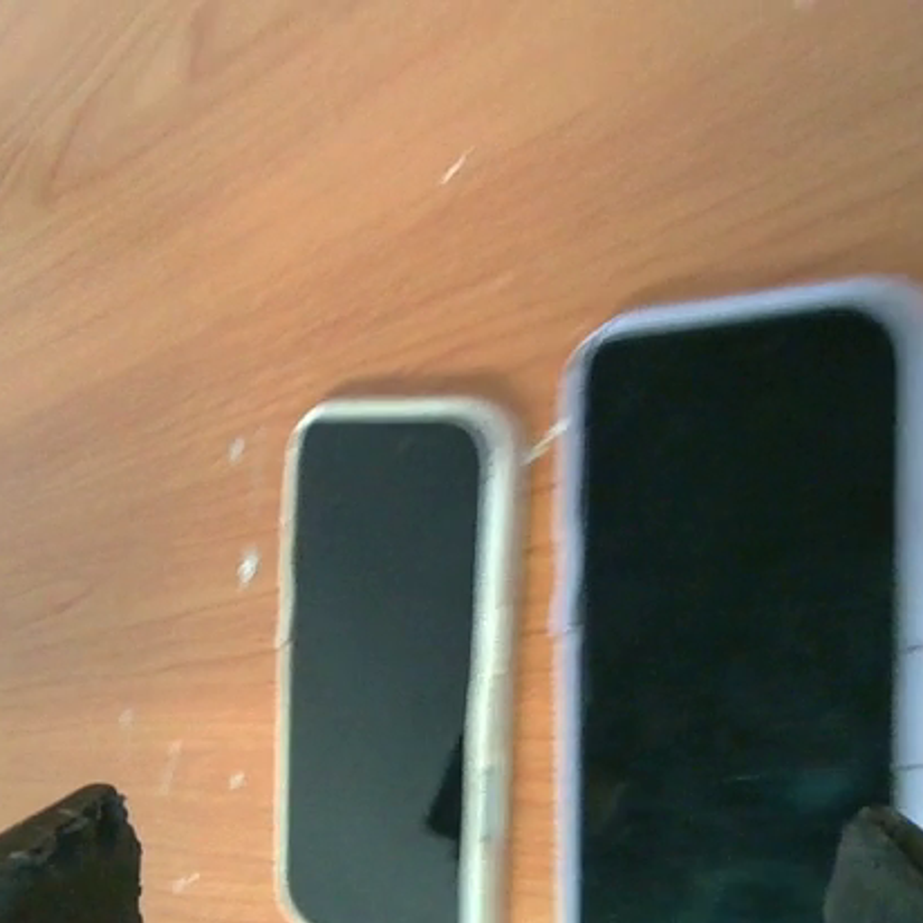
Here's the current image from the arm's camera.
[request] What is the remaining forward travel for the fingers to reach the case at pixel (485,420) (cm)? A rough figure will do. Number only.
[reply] 13
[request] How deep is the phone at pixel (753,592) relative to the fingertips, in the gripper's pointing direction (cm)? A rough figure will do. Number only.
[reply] 8
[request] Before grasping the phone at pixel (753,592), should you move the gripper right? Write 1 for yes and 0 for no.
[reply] 1
